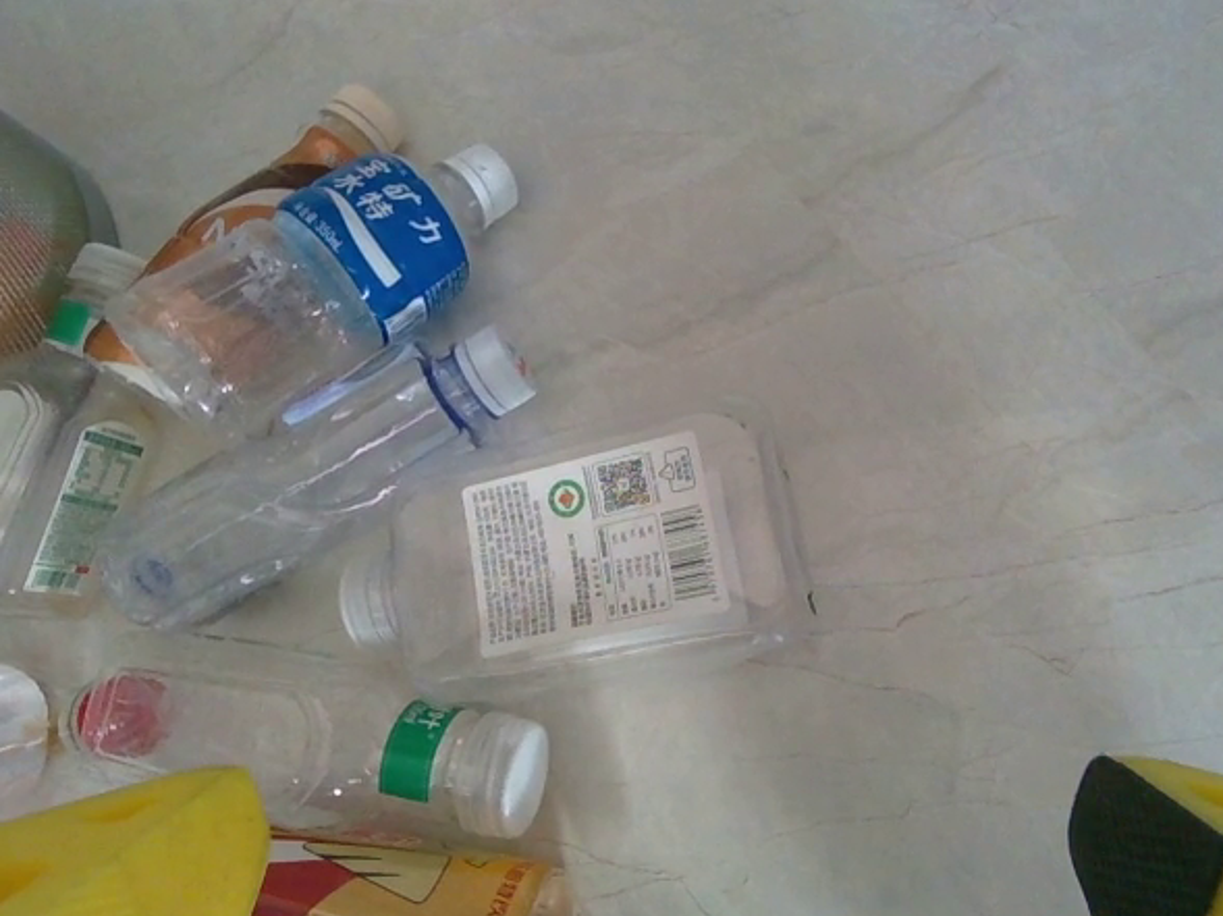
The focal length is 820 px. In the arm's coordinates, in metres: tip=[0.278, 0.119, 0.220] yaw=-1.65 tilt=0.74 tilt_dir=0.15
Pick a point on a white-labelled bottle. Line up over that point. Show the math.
White-labelled bottle: pixel (603, 547)
Where the gripper would land: (787, 739)
Error right in the image ≈ -0.053 m
Error up in the image ≈ 0.062 m
Image right, in the arm's axes = (cos(yaw), sin(yaw)) = (cos(-1.65), sin(-1.65)) = (-0.079, -0.997)
Image up, in the arm's axes = (-sin(yaw), cos(yaw)) = (0.997, -0.079)
Move = error right × image right + error up × image up = -0.053 × (-0.079, -0.997) + 0.062 × (0.997, -0.079) = (0.066, 0.048) m
New position = tip + move = (0.278, 0.119) + (0.066, 0.048) = (0.344, 0.167) m
Distance to move = √(0.066² + 0.048²) = 0.082 m
Lined up before the move (within 0.02 m)? 0.082 ≥ 0.02, so no
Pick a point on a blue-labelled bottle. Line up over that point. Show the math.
Blue-labelled bottle: pixel (374, 235)
Where the gripper would land: (787, 739)
Error right in the image ≈ -0.136 m
Error up in the image ≈ 0.180 m
Image right, in the arm's axes = (cos(yaw), sin(yaw)) = (cos(-1.65), sin(-1.65)) = (-0.079, -0.997)
Image up, in the arm's axes = (-sin(yaw), cos(yaw)) = (0.997, -0.079)
Move = error right × image right + error up × image up = -0.136 × (-0.079, -0.997) + 0.180 × (0.997, -0.079) = (0.190, 0.121) m
New position = tip + move = (0.278, 0.119) + (0.190, 0.121) = (0.468, 0.240) m
Distance to move = √(0.190² + 0.121²) = 0.225 m
Lined up before the move (within 0.02 m)? 0.225 ≥ 0.02, so no
